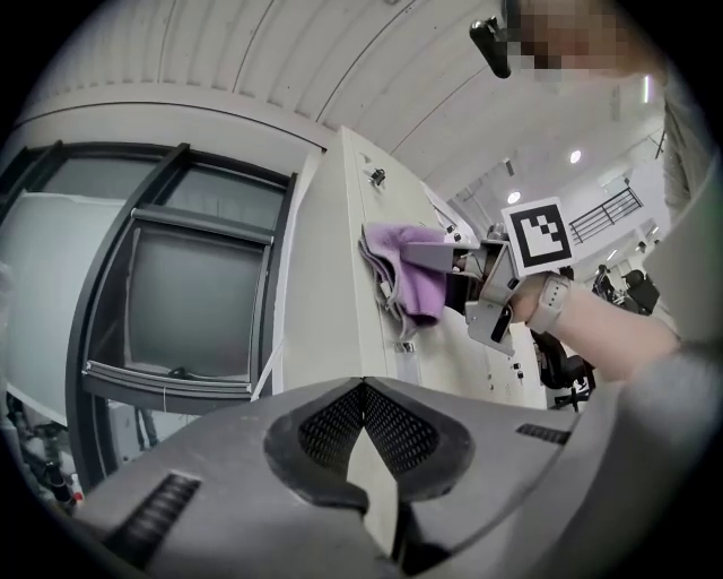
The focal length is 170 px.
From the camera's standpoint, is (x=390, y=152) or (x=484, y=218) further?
(x=484, y=218)

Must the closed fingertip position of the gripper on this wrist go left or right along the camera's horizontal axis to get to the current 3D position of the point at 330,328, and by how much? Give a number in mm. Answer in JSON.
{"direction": "left", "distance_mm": 52}

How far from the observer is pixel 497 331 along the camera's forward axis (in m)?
0.159

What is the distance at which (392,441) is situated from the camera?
7.5cm

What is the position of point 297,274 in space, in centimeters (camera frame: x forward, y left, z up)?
(44.7, 17.7, 4.3)

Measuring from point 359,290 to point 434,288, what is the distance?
92 millimetres

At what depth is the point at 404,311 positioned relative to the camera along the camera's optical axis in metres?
0.203

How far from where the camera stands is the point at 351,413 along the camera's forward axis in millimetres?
91

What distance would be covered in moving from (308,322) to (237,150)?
152.5 centimetres

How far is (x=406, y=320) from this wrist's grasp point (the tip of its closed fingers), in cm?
10.4

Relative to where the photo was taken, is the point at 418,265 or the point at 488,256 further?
the point at 418,265

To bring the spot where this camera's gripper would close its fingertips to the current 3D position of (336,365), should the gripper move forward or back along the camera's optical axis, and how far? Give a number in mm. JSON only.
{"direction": "forward", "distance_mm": 90}

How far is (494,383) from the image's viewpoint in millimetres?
333

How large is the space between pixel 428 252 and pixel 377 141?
5.604ft

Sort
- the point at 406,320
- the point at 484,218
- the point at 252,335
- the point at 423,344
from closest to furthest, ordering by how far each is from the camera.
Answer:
the point at 406,320 < the point at 423,344 < the point at 252,335 < the point at 484,218

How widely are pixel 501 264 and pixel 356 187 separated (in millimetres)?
264

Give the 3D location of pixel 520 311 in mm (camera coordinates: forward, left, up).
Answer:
(142, -166, -23)

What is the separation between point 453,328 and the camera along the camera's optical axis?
11.49 inches

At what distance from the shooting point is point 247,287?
813 mm

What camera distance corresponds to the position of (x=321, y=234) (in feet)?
1.085

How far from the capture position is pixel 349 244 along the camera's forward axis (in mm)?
220

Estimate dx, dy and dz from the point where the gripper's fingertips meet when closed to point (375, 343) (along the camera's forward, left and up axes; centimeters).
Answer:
(6.8, -0.6, -0.4)

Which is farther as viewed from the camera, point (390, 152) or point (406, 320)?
point (390, 152)

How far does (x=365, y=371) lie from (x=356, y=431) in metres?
0.066

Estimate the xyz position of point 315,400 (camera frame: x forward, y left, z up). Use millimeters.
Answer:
(73, 23, -54)

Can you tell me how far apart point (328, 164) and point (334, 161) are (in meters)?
0.068

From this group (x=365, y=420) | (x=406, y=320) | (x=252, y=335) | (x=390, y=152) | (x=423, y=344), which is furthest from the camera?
(x=390, y=152)
